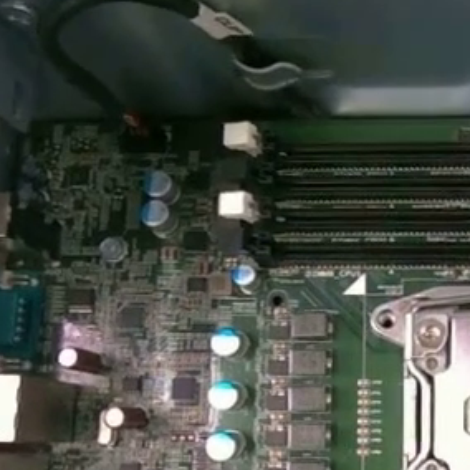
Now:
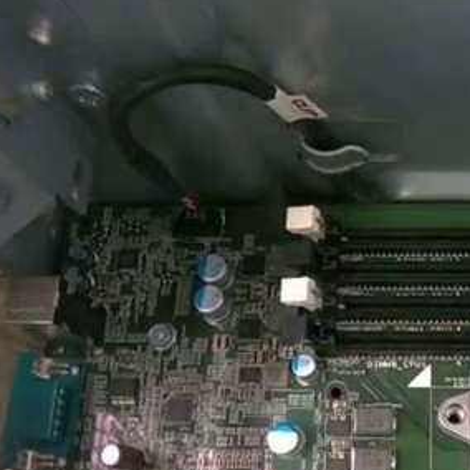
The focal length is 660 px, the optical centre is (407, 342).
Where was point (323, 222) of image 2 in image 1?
[260, 138]
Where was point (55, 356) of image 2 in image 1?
[15, 269]
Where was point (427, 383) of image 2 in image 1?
[362, 290]
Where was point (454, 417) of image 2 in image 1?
[386, 322]
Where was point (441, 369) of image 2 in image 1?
[374, 278]
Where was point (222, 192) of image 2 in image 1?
[164, 109]
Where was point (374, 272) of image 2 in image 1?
[312, 186]
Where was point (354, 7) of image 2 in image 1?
out of view
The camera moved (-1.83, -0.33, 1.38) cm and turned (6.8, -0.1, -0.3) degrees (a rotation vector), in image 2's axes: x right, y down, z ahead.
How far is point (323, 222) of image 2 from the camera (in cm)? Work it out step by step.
Match in image 1: (260, 138)
Lens distortion: small
Corrected for the turn = (260, 138) rotated by (-6.8, 0.1, 0.3) degrees = (266, 220)
Disparity in x = 266 - 323 = -57 px
Pixels from centre = 266 - 407 = -141 px
Depth = (focal length × move right - pixels from centre × move ahead) / disparity = (660 × (-1.83) - (-141) × 1.38) / (-57) = (-1207.8 - (-194.58)) / (-57) = -1013.22 / (-57) = 17.8 cm
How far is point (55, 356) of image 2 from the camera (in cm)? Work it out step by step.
Match in image 1: (15, 269)
Lens distortion: too large to triangulate
Depth by eye ≈ 18.0 cm
